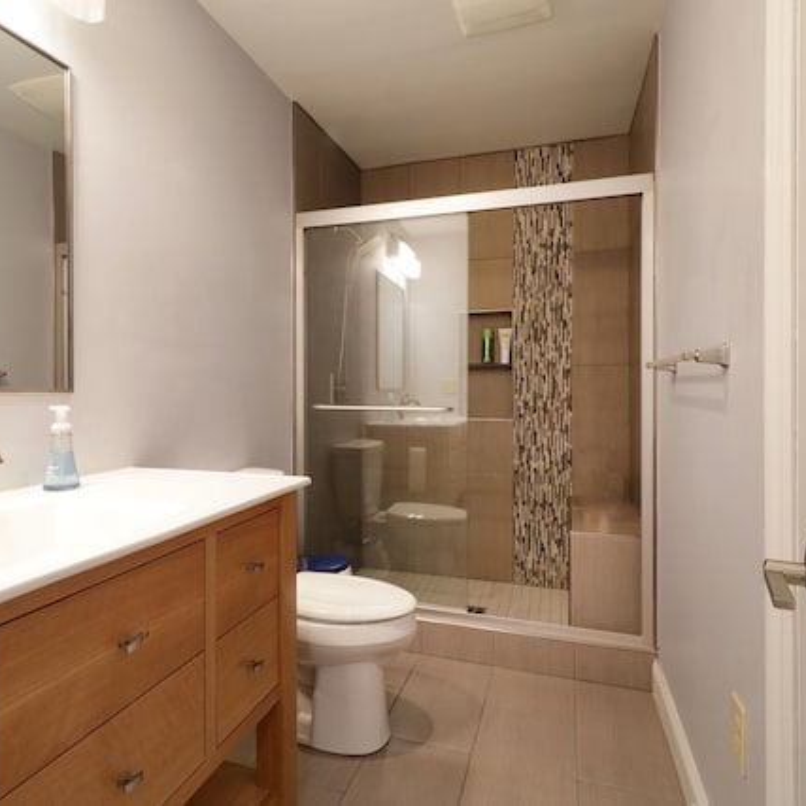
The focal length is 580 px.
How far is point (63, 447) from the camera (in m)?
1.329
